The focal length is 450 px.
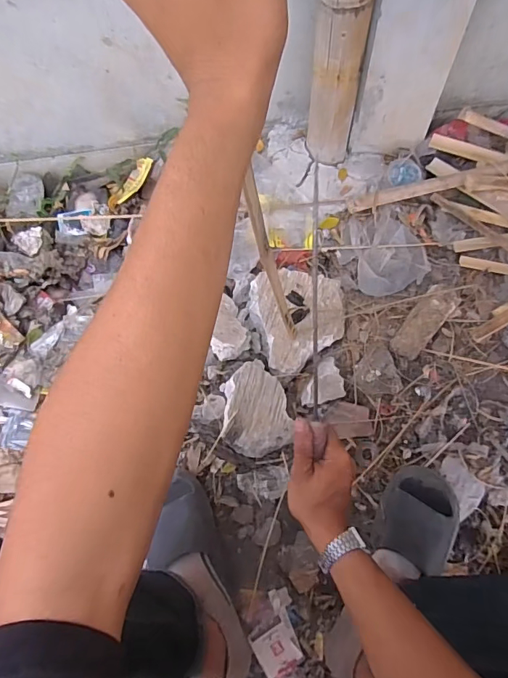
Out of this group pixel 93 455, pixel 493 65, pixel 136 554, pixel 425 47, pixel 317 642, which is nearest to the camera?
pixel 93 455

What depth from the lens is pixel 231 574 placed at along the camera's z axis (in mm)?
716

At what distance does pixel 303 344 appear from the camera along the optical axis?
858 mm

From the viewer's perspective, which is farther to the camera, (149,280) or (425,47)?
(425,47)

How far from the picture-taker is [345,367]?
87.1 centimetres

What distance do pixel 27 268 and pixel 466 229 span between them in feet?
3.087

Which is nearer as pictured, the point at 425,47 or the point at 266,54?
the point at 266,54

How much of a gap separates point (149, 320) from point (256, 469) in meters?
0.623

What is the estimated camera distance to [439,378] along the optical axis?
0.840 m

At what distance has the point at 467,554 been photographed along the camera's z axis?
726mm

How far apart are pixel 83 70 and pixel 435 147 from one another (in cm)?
76.1

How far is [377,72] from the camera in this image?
85.9 centimetres

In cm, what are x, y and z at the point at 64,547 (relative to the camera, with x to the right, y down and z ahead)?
(-8.7, 9.6, 20.5)

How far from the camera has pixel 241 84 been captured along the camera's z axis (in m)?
0.225

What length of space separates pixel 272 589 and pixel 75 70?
998 mm

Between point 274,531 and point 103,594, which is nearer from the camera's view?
point 103,594

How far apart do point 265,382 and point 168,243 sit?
0.590 meters

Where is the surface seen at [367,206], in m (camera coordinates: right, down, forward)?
(0.245, -0.286, 0.963)

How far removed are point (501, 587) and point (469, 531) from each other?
22.8 cm

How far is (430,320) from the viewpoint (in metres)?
0.835

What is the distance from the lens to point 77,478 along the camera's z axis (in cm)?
20.9

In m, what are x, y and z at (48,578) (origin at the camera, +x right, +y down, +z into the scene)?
(-0.093, 0.108, 0.201)

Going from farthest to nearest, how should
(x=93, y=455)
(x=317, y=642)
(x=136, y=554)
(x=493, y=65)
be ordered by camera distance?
(x=493, y=65) > (x=317, y=642) > (x=136, y=554) > (x=93, y=455)
